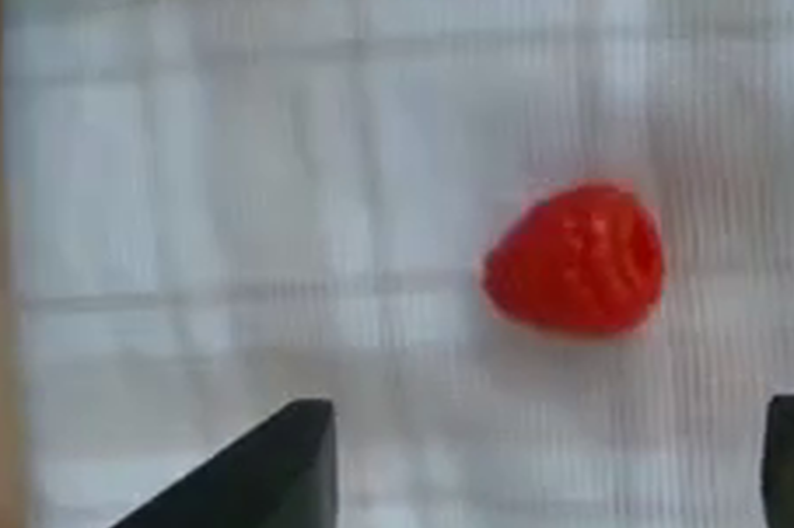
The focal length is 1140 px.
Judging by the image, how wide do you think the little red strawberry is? 2.8 centimeters.
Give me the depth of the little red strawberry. 17.2 centimeters.
